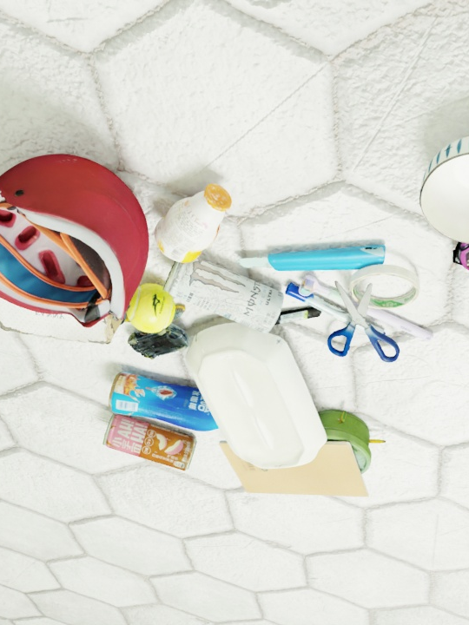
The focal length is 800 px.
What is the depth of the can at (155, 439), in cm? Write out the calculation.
Endpoints: (107, 427), (192, 454)
Real size ≈ 14.7 cm
Size in the image = √((192 − 107)² + (454 − 427)²) = 89 px
Depth = focal length × real size / size in the image = 800 × 14.7 / 89 = 132.1 cm
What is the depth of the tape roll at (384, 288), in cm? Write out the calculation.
Endpoints: (349, 282), (418, 288)
Real size ≈ 8.5 cm
Size in the image = √((418 − 349)² + (288 − 282)²) = 69 px
Depth = focal length × real size / size in the image = 800 × 8.5 / 69 = 98.6 cm
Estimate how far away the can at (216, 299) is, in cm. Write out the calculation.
Endpoints: (168, 275), (281, 311)
Real size ≈ 15.1 cm
Size in the image = √((281 − 168)² + (311 − 275)²) = 119 px
Depth = focal length × real size / size in the image = 800 × 15.1 / 119 = 101.5 cm
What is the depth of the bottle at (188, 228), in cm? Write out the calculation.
Endpoints: (162, 254), (226, 190)
Real size ≈ 10.5 cm
Size in the image = √((226 − 162)² + (254 − 190)²) = 91 px
Depth = focal length × real size / size in the image = 800 × 10.5 / 91 = 92.3 cm
